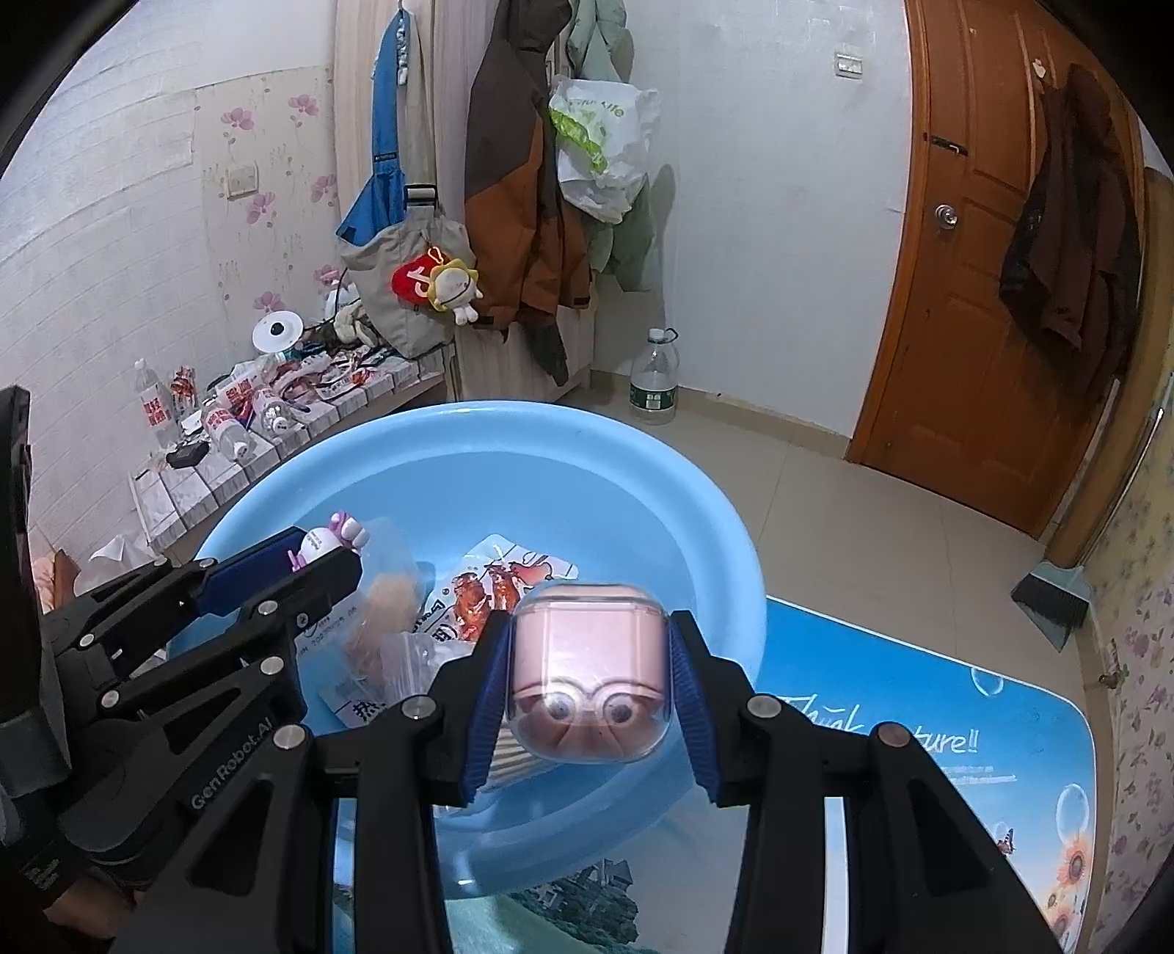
1. Would a ruler show the pink case as wider than 1.5 cm?
Yep
2. Please report the distance between the lens and the pink case.
Around 9.7 cm
